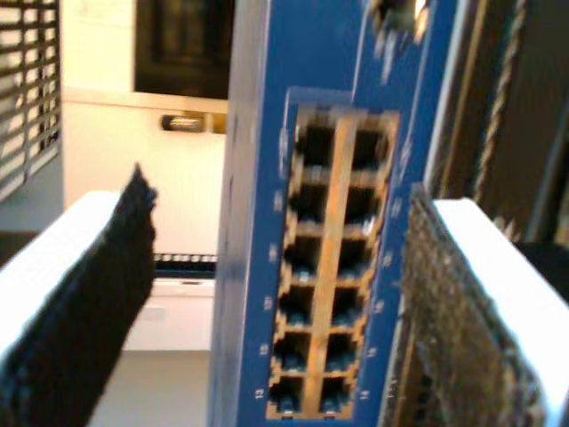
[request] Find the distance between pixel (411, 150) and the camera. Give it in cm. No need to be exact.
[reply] 14 cm
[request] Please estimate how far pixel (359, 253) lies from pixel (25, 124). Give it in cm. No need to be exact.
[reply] 38 cm
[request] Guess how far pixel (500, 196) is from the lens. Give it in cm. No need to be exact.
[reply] 13 cm
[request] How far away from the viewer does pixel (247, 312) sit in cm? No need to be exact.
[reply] 15 cm
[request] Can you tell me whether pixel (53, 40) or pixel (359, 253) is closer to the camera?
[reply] pixel (359, 253)
